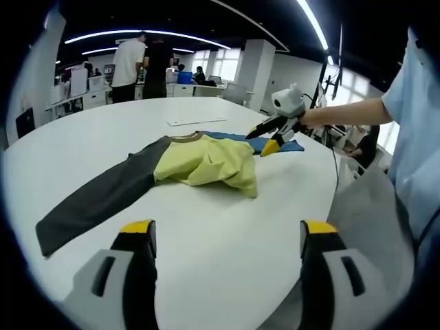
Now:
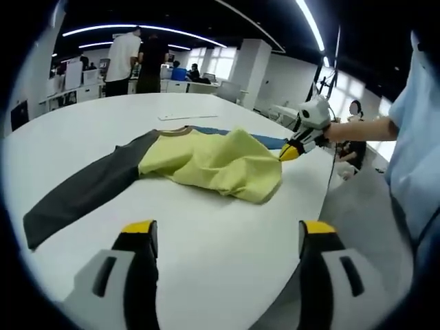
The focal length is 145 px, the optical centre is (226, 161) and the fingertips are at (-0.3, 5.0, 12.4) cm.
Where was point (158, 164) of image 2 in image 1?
[172, 170]
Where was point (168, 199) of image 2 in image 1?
[183, 203]
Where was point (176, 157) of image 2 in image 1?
[188, 162]
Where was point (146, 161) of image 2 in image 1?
[160, 168]
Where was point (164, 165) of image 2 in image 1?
[178, 170]
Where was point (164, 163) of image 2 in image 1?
[178, 169]
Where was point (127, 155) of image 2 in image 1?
[141, 163]
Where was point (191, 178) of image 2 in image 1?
[204, 181]
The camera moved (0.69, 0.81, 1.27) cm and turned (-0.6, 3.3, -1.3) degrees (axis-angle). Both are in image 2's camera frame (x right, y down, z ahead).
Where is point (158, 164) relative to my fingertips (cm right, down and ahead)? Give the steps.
In image 1: (172, 170)
Lens distortion: small
Without the rotation = (172, 170) rotated by (0.6, -3.3, 1.3) degrees = (162, 167)
Disparity in x = 162 - 158 = 4 px, too small to triangulate
Estimated depth ≈ 25.6 cm
Right of the camera ≈ -13.0 cm
Down from the camera ≈ 0.5 cm
From the fingertips = (right, down, depth) - fingertips = (-13.0, 0.5, 25.6) - (-0.3, 5.0, 12.4) = (-12.7, -4.5, 13.2) cm
Between the fingers? no
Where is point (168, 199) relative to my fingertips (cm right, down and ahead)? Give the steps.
In image 1: (183, 203)
Lens distortion: small
Without the rotation = (183, 203) rotated by (0.6, -3.3, 1.3) degrees = (173, 201)
Disparity in x = 173 - 168 = 5 px, too small to triangulate
Estimated depth ≈ 22.0 cm
Right of the camera ≈ -9.6 cm
Down from the camera ≈ 6.3 cm
From the fingertips = (right, down, depth) - fingertips = (-9.6, 6.3, 22.0) - (-0.3, 5.0, 12.4) = (-9.3, 1.3, 9.6) cm
Between the fingers? no
